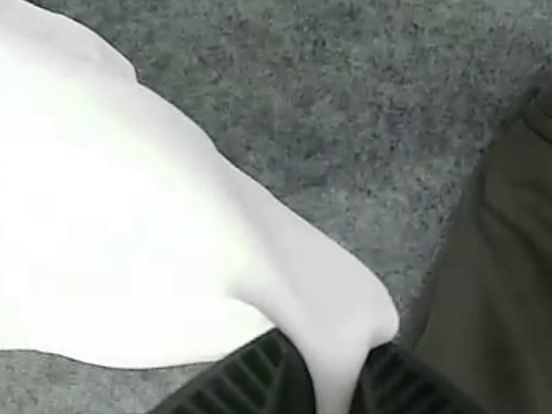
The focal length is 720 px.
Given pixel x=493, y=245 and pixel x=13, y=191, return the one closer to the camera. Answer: Pixel x=13, y=191
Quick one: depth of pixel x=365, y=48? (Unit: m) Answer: Approx. 0.251 metres
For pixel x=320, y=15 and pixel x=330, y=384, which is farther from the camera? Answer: Pixel x=320, y=15
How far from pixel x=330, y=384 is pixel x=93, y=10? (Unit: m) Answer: Approx. 0.174 metres
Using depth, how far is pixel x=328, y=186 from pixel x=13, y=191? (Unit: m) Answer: Approx. 0.117 metres
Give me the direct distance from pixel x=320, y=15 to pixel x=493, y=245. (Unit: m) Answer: Approx. 0.100 metres
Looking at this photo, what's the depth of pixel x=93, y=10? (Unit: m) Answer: Approx. 0.252 metres
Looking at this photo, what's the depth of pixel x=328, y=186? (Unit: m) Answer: Approx. 0.254 metres
